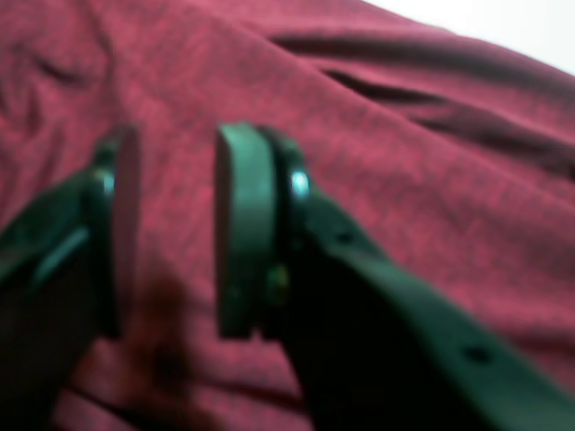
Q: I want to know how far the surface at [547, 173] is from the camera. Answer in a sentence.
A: The surface at [547, 173] sits 18.9 centimeters from the camera.
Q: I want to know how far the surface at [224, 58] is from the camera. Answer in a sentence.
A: The surface at [224, 58] sits 17.5 centimeters from the camera.
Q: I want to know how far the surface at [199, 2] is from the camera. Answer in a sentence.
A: The surface at [199, 2] sits 18.1 centimeters from the camera.
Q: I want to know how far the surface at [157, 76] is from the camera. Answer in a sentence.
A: The surface at [157, 76] sits 16.7 centimeters from the camera.
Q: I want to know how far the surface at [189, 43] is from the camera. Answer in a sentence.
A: The surface at [189, 43] sits 17.4 centimeters from the camera.
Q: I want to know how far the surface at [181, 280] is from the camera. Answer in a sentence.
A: The surface at [181, 280] sits 14.9 centimeters from the camera.
